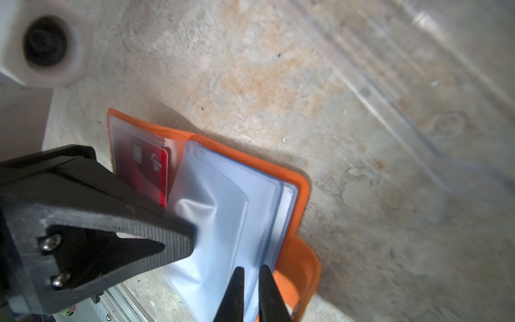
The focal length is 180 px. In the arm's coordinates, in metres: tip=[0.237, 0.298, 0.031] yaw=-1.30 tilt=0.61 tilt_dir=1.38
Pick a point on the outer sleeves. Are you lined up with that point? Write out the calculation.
Outer sleeves: pixel (267, 212)
Spot straight below the gripper: (262, 257)
Gap right in the image ≈ 0.008 m
Gap up in the image ≈ 0.033 m
Image right, in the arm's axes = (cos(yaw), sin(yaw)) = (cos(-1.30), sin(-1.30)) = (0.267, -0.964)
Image up, in the arm's axes = (-sin(yaw), cos(yaw)) = (0.964, 0.267)
Move = gap right × image right + gap up × image up = 0.008 × (0.267, -0.964) + 0.033 × (0.964, 0.267) = (0.034, 0.001) m
New position = tip + move = (0.237, 0.298) + (0.034, 0.001) = (0.271, 0.299) m
Distance to move = √(0.034² + 0.001²) = 0.034 m
Lined up (within 0.02 m)? 0.034 ≥ 0.02, so no
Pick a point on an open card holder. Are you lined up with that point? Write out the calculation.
Open card holder: pixel (302, 189)
Spot straight below the gripper: (262, 257)
Gap right in the image ≈ 0.023 m
Gap up in the image ≈ 0.045 m
Image right, in the arm's axes = (cos(yaw), sin(yaw)) = (cos(-1.30), sin(-1.30)) = (0.267, -0.964)
Image up, in the arm's axes = (-sin(yaw), cos(yaw)) = (0.964, 0.267)
Move = gap right × image right + gap up × image up = 0.023 × (0.267, -0.964) + 0.045 × (0.964, 0.267) = (0.050, -0.010) m
New position = tip + move = (0.237, 0.298) + (0.050, -0.010) = (0.287, 0.288) m
Distance to move = √(0.050² + (-0.010)²) = 0.051 m
Lined up (within 0.02 m)? 0.051 ≥ 0.02, so no
